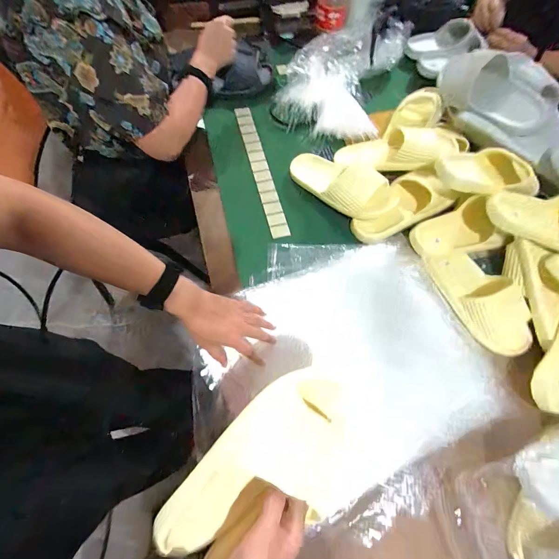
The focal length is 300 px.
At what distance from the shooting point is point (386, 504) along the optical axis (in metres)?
0.45

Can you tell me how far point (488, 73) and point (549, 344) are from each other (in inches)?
22.16

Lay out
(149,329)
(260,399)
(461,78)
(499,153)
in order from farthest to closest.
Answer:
(149,329), (461,78), (499,153), (260,399)

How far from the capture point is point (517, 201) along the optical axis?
542mm

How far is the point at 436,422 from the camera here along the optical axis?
475 mm

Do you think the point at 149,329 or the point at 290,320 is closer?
the point at 290,320

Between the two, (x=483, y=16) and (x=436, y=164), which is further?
(x=483, y=16)

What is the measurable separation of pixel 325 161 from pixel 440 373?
47.0cm

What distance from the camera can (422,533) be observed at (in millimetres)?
431

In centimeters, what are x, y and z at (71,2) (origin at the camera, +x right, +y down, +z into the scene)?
(-30.2, -40.3, 44.0)

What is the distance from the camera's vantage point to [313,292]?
20.95 inches

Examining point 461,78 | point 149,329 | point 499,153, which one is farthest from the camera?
point 149,329

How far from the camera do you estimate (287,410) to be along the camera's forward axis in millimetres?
314

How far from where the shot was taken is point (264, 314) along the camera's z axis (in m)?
0.52

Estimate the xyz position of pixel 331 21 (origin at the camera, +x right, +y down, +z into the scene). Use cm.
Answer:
(14.3, -71.3, 83.6)

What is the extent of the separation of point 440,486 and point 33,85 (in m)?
0.97

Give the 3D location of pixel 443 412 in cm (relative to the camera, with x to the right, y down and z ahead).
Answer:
(25.9, 20.9, 47.6)

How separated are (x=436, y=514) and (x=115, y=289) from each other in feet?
3.90

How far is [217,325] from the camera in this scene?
1.413 ft

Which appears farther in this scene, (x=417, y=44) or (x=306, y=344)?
(x=417, y=44)

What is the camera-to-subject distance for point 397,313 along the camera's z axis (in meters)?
0.52

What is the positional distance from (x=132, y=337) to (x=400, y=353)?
104.6cm

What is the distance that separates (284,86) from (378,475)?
89.3 cm
